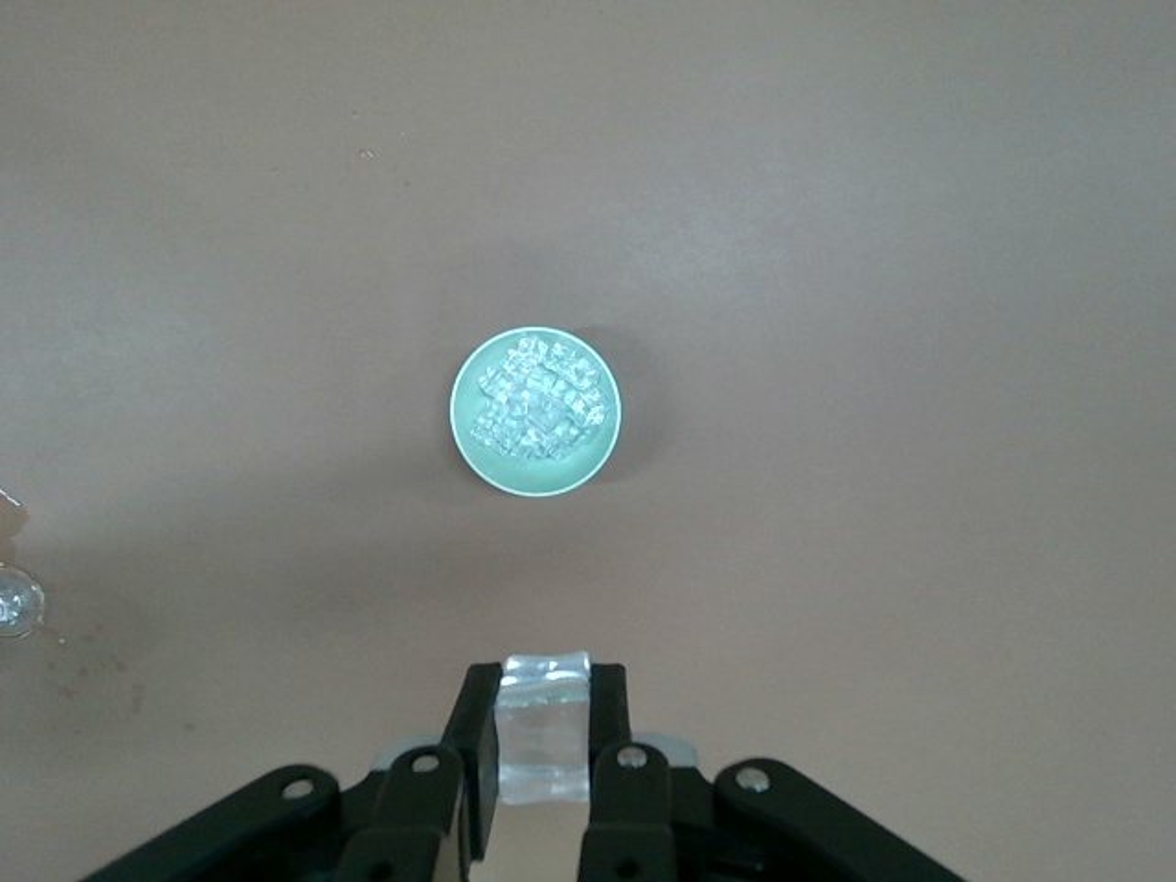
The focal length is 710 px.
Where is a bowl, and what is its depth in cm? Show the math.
Position in the image: (537, 460)
Endpoints: (475, 351), (596, 472)
Size in pixels = √((596 − 475)² + (472 − 351)²) = 171 px
Physical size ≈ 13.6 cm
Distance = focal length × physical size ÷ size in pixels = 710 × 13.6 ÷ 171 = 56.5 cm
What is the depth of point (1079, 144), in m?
0.570
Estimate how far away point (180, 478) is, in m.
0.628
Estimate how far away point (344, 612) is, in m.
0.644
